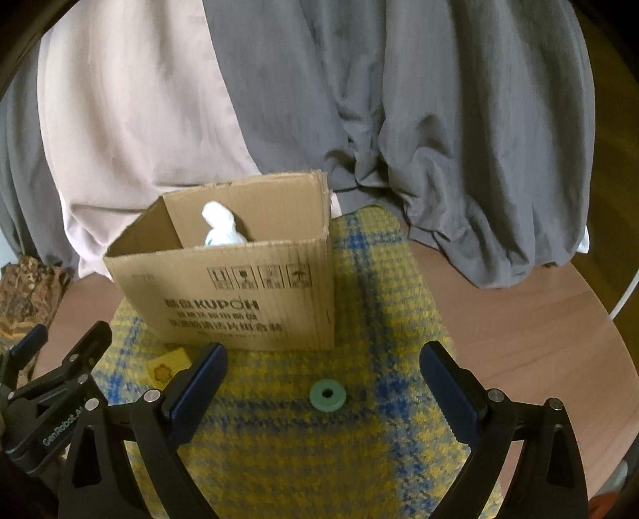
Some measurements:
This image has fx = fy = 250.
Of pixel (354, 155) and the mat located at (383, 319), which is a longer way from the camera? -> pixel (354, 155)
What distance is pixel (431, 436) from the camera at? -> around 18.1 cm
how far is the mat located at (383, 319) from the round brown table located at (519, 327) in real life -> around 20.6 cm
